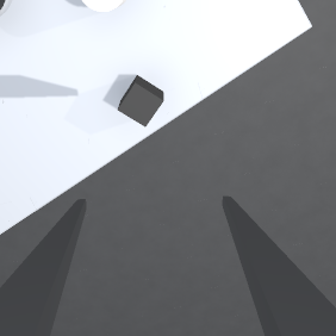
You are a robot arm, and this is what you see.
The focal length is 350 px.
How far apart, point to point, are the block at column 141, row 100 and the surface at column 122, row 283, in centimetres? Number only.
120.0
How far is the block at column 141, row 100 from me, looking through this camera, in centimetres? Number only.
29.1
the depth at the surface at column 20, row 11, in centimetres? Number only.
27.9
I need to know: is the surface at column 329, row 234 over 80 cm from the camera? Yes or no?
Yes
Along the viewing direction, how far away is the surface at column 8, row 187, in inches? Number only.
14.3
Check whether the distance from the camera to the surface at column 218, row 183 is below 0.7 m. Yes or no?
No
